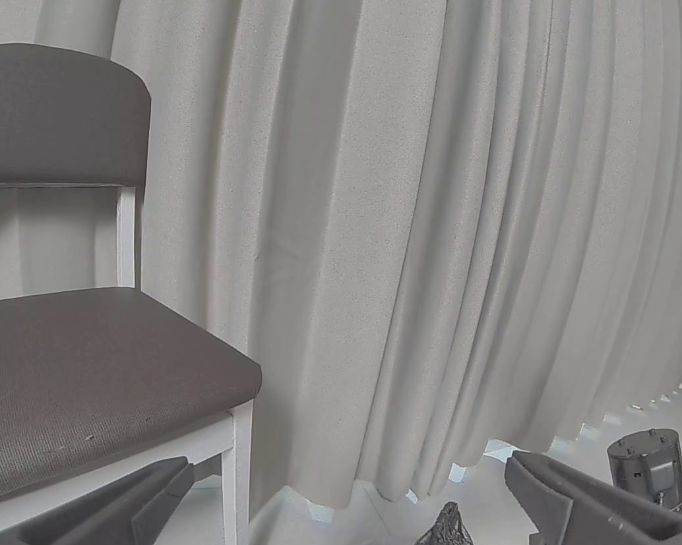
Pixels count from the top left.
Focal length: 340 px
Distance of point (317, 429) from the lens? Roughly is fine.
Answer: It's 0.60 metres away.
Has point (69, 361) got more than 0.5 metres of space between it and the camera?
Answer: No.
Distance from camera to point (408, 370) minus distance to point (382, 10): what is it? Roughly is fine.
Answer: Point (408, 370) is farther by 0.15 metres.
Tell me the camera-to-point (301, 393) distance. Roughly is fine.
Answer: That's 0.61 metres.
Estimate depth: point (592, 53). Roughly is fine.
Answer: I'd estimate 0.64 metres.
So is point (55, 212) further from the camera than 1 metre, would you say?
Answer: No.
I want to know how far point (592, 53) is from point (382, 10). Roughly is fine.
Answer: 0.59 metres
